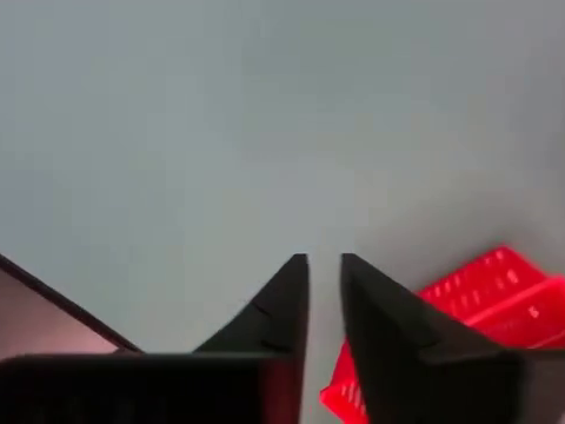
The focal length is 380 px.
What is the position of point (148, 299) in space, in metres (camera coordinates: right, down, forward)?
(-0.101, 0.067, 0.298)

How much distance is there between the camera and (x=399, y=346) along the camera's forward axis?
63mm

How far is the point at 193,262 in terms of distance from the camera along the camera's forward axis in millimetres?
274

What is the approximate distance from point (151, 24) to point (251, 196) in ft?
0.362

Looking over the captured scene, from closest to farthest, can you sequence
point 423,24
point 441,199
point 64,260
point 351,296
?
point 351,296, point 423,24, point 441,199, point 64,260

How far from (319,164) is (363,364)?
15.4cm

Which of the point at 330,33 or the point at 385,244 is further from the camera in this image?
the point at 385,244

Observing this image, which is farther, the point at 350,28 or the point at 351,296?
the point at 350,28

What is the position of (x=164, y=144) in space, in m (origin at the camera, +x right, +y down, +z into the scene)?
(-0.072, -0.041, 0.239)

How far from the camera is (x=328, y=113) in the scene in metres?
0.212

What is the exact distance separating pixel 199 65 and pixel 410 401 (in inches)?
7.91

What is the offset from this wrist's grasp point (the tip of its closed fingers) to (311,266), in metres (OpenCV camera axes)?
(0.005, 0.019, 0.147)

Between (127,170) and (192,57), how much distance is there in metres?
0.086

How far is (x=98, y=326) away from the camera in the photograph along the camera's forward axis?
1.033 ft

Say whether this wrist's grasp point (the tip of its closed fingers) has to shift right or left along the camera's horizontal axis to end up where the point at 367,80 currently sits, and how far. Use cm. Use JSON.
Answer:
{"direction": "right", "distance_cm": 3.1}

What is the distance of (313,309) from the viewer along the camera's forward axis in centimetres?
27.0

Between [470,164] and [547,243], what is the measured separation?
0.068 meters

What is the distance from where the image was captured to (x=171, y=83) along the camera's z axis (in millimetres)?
222

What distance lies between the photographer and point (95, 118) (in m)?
0.240

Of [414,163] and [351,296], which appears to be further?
[414,163]

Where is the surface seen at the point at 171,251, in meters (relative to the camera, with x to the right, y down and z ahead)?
(-0.078, 0.027, 0.274)

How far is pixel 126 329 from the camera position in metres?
0.318

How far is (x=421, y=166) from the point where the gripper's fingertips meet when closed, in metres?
0.130

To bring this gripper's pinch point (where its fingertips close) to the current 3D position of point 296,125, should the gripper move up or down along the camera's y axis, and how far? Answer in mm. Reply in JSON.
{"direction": "up", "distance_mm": 66}

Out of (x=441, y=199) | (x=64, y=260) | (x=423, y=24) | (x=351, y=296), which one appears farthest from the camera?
(x=64, y=260)

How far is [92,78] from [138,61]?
0.032 metres

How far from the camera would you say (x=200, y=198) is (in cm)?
25.1
